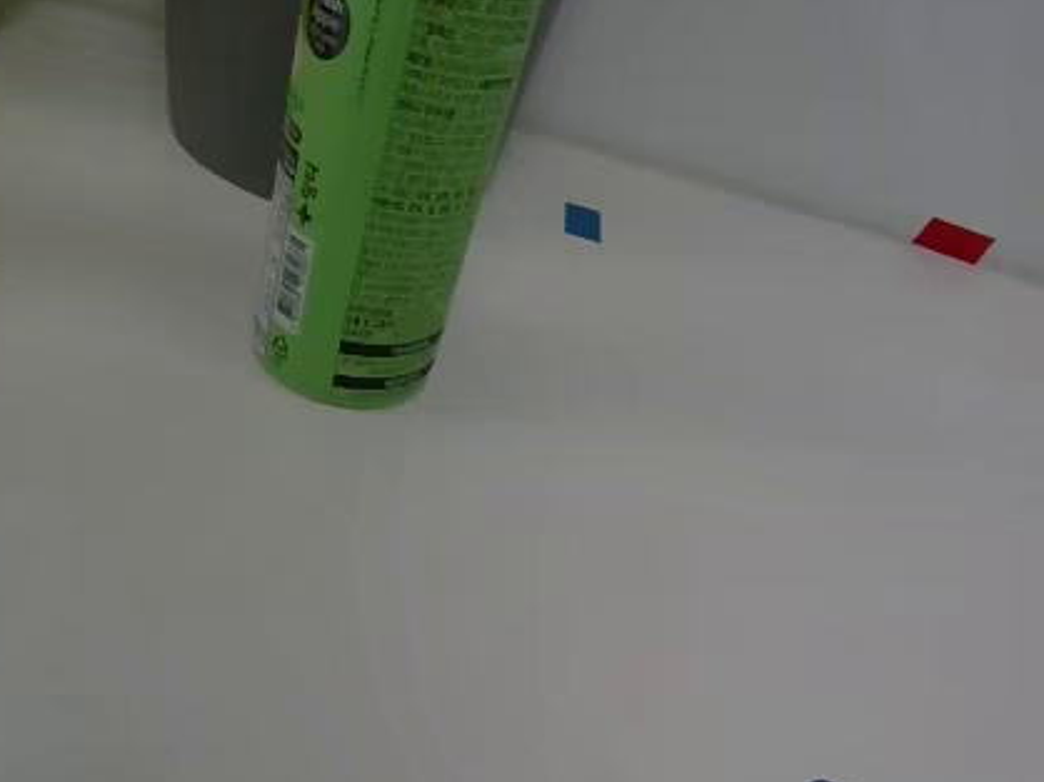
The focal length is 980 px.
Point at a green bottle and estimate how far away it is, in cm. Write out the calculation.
Pixel: (403, 111)
Endpoints: (295, 48), (517, 85)
Size in pixels = √((517 − 295)² + (85 − 48)²) = 225 px
Real size ≈ 6.1 cm
Distance = focal length × real size ÷ size in pixels = 980 × 6.1 ÷ 225 = 26.6 cm
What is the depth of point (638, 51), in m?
0.534
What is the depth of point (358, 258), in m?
0.289
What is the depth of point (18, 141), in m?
0.407
